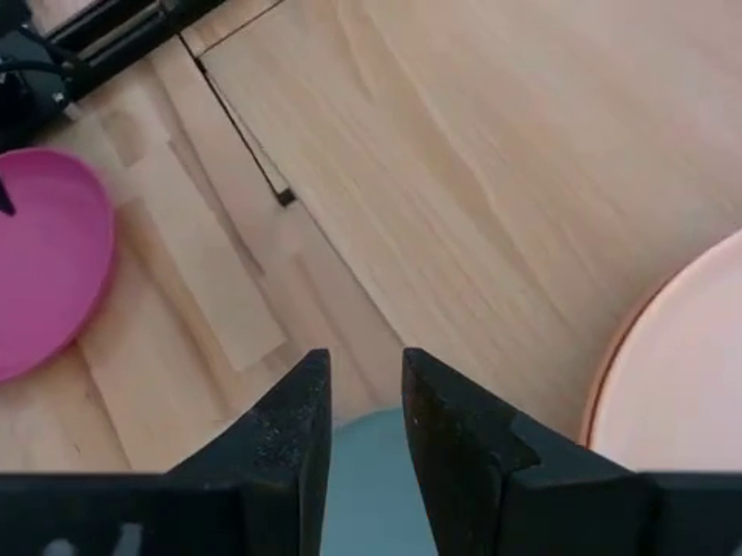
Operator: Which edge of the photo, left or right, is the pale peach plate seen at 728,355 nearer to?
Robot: Right.
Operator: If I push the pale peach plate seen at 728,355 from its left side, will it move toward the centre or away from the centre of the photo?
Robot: Away from the centre.
